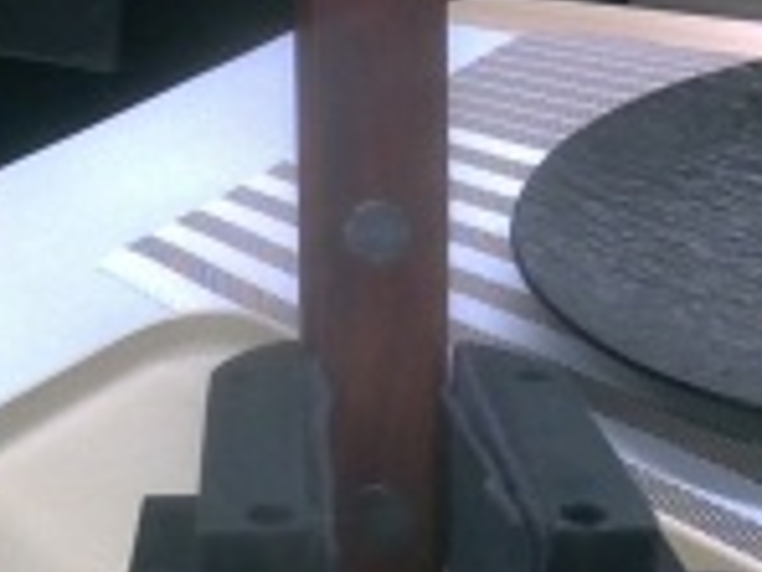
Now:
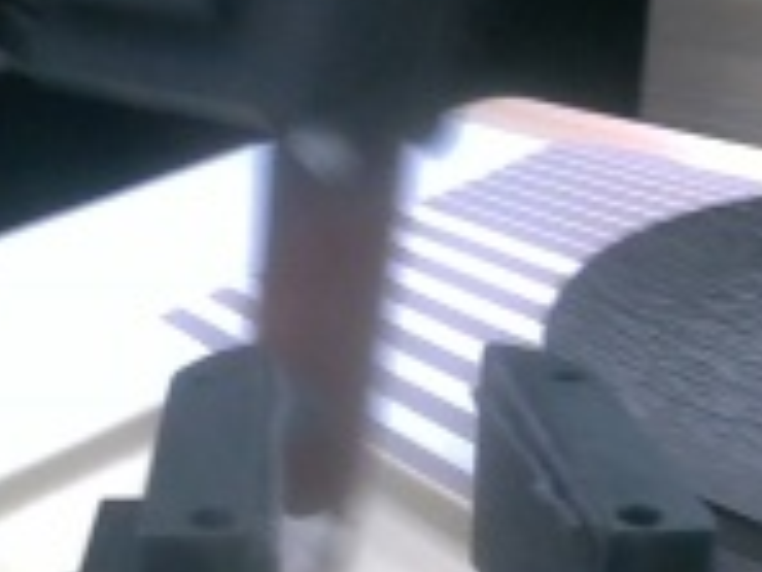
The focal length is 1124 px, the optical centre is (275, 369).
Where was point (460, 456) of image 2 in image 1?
hidden
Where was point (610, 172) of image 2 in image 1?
[579, 58]
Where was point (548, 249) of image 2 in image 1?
[514, 141]
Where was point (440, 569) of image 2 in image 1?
hidden
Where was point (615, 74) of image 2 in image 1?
out of view
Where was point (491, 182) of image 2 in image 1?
[460, 79]
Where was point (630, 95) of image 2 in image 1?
out of view
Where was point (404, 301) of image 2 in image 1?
hidden
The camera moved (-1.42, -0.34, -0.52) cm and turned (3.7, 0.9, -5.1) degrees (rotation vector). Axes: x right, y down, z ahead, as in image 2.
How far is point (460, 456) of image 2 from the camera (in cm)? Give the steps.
Same point in image 1: hidden, so can't triangulate
Depth ≈ 31.8 cm
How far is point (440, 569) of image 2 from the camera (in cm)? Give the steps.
Same point in image 1: hidden, so can't triangulate
Depth ≈ 27.6 cm
